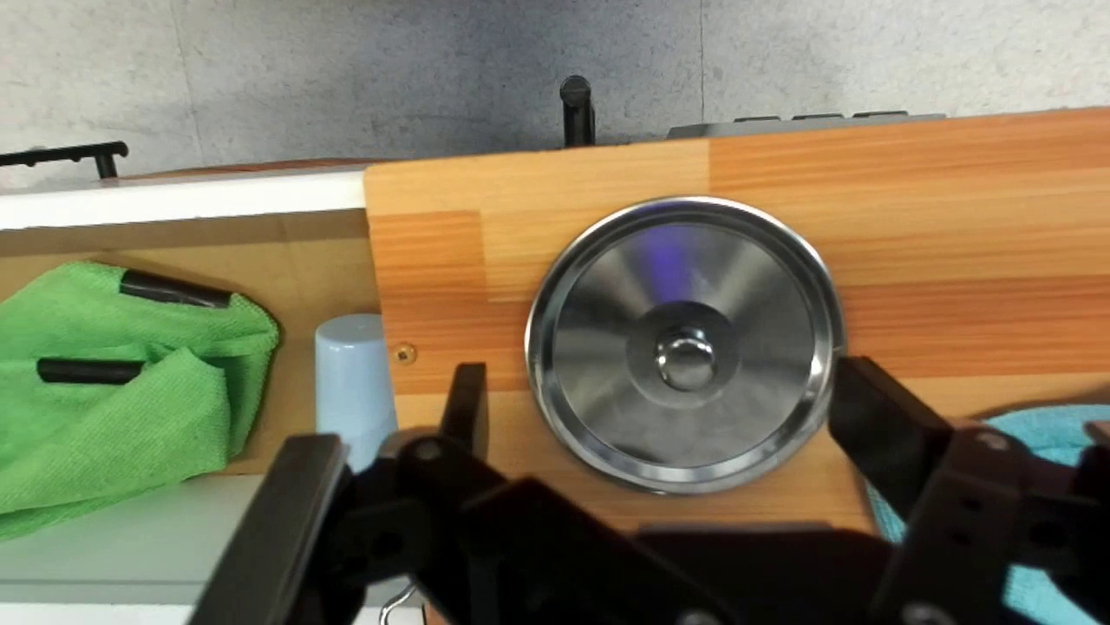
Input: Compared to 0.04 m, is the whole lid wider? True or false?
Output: True.
